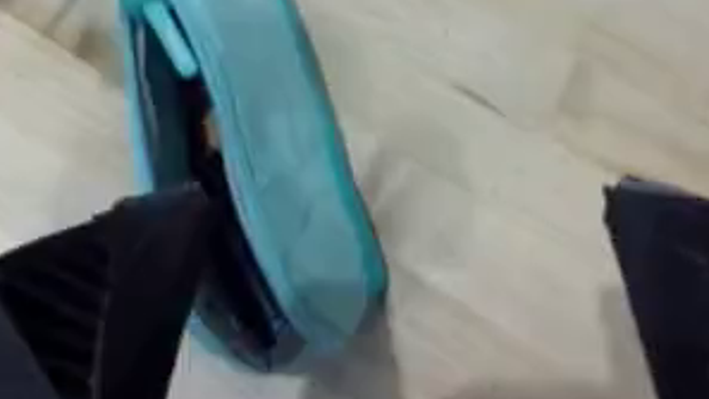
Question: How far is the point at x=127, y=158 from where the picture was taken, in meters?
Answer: Around 0.443 m.

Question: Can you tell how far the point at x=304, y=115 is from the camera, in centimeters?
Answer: Around 37.5 cm.

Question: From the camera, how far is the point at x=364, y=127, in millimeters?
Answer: Around 434 mm.

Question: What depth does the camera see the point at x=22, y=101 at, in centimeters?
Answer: Around 45.6 cm.

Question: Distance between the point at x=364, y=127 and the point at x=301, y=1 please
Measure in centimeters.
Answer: Around 7.7 cm.

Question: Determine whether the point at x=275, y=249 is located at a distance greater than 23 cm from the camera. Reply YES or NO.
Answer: YES.

